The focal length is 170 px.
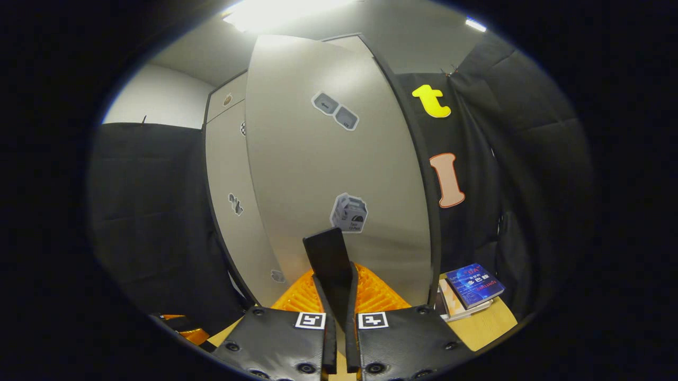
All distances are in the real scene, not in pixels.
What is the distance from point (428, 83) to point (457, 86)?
0.201 metres

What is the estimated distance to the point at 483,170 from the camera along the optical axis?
680 millimetres

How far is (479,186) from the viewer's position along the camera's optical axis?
2.329 ft

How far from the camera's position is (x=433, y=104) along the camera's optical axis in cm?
75.5

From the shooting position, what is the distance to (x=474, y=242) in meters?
0.727

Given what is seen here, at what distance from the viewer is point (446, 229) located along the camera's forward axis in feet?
2.533

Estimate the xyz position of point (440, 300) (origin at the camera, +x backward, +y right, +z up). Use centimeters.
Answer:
(-46.8, 40.2, -48.5)

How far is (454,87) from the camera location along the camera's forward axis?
2.312 feet

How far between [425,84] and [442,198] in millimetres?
803

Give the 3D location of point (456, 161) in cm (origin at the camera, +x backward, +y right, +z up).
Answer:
(-74.9, 62.4, 20.4)

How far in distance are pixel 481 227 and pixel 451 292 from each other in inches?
19.43

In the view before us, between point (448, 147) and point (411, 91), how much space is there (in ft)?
1.448

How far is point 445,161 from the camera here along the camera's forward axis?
759 millimetres

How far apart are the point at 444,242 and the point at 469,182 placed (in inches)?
15.53

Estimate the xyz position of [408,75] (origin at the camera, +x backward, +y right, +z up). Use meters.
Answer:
(-0.774, 0.440, 0.871)

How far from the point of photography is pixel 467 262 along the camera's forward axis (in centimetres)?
74.4

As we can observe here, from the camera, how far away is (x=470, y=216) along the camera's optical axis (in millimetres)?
743
